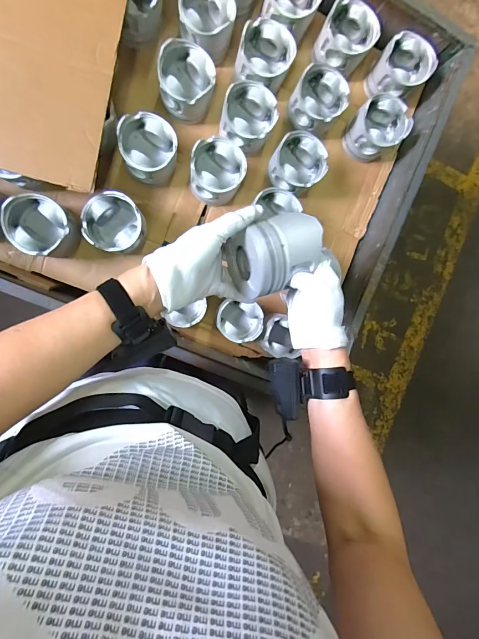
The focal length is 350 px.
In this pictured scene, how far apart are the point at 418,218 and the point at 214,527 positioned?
1413mm

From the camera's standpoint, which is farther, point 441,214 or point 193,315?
point 441,214

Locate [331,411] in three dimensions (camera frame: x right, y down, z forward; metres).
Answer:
(0.104, 0.104, 0.392)

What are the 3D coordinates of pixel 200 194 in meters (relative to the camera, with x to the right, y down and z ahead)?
(-0.069, -0.224, 0.624)

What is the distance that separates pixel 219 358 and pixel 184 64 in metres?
0.531

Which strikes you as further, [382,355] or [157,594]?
[382,355]

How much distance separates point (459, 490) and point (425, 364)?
0.562 meters

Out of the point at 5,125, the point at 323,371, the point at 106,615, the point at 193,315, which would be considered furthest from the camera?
the point at 193,315

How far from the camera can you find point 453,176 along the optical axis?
1313mm

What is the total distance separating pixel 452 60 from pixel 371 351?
950 mm

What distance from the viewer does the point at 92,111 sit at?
20.31 inches

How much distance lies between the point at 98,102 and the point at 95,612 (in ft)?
1.965

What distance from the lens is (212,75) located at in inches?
22.42

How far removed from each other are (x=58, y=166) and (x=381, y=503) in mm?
618

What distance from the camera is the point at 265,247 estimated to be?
0.383 metres

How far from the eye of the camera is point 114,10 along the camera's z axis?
502 mm

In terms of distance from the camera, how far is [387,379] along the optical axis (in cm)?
138.4

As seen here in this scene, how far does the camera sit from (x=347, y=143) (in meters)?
0.670

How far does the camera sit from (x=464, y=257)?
147.3 cm

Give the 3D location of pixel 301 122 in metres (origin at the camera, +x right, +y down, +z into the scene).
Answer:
(0.113, -0.357, 0.628)

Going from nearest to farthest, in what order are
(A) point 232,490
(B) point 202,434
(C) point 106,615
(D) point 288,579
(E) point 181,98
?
(C) point 106,615 → (D) point 288,579 → (A) point 232,490 → (B) point 202,434 → (E) point 181,98

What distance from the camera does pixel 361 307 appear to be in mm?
626

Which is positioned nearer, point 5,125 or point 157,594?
point 157,594
